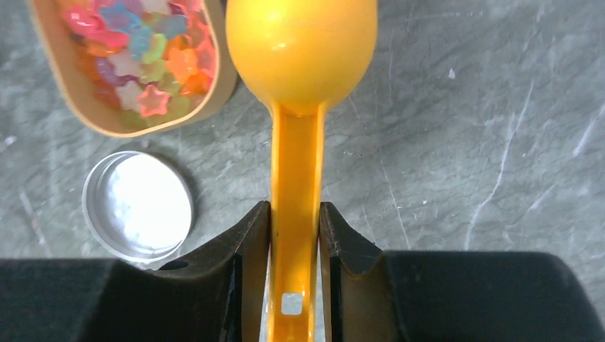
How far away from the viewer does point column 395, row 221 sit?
I'd say 22.4cm.
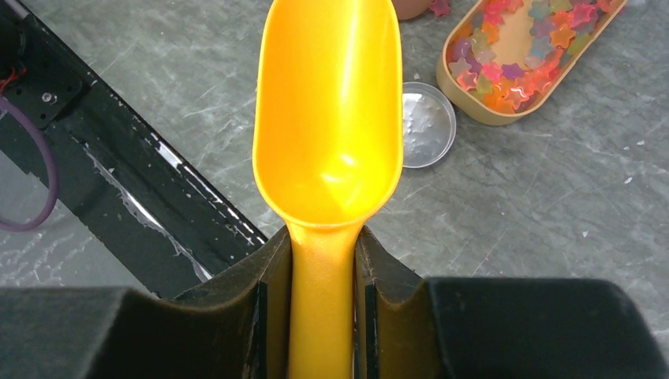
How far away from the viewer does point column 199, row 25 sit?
I'd say 36.8cm.
